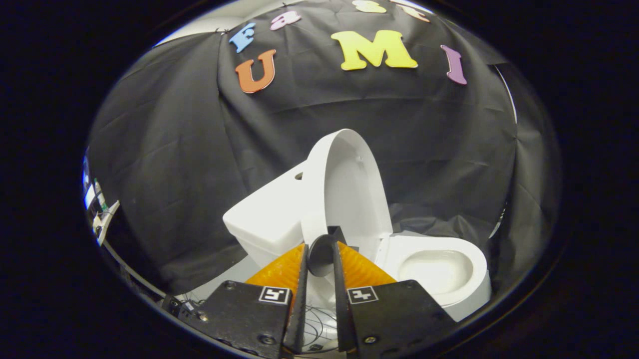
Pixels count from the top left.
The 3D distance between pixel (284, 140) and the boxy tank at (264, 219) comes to 85.2 cm.
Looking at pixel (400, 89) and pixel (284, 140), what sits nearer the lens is pixel (400, 89).
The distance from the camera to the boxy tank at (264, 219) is 18.3 cm.
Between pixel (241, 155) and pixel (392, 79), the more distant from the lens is pixel (241, 155).
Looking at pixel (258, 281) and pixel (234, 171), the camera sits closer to pixel (258, 281).
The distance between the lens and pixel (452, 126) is 60.4 cm.
